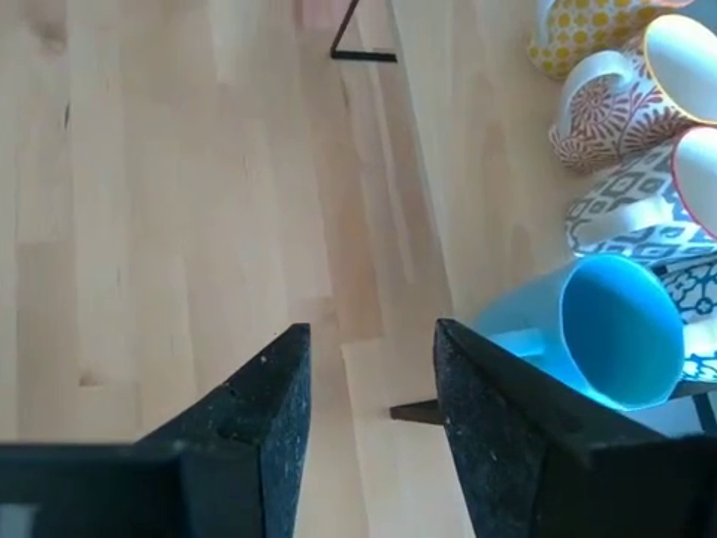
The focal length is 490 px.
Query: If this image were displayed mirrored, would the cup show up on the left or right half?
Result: Left.
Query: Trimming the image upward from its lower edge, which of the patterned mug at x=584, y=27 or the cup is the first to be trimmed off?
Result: The cup.
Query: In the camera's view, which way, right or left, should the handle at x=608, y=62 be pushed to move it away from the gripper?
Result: Right.
